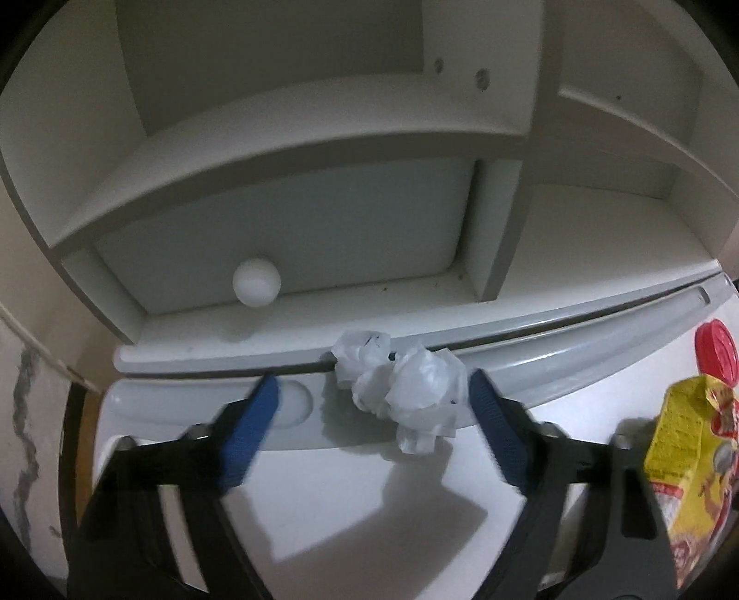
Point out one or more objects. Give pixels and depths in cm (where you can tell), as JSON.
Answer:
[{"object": "crumpled white plastic wad", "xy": [400, 387], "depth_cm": 9.9}, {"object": "wall", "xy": [27, 393]}, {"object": "round knob", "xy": [257, 283], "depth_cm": 13.6}]

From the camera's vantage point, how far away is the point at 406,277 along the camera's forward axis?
0.17m

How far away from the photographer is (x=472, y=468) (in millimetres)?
111

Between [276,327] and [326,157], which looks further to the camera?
[276,327]

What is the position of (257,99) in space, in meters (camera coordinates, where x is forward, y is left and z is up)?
(0.157, 0.083, 0.148)

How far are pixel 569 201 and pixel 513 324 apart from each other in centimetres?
20.0

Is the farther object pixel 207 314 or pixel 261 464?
pixel 207 314

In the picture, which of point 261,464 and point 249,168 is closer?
point 249,168

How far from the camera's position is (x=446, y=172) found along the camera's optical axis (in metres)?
0.12

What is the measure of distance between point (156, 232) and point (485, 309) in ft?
0.63

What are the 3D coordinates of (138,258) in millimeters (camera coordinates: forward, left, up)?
(128, 140, 25)

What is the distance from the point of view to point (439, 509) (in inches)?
3.96

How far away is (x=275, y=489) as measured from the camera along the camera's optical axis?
0.11 m

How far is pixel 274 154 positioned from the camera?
88mm

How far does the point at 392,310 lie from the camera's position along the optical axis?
16.5cm

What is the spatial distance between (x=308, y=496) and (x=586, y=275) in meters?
0.24

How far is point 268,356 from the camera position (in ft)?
0.49

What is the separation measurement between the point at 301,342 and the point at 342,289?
42 mm
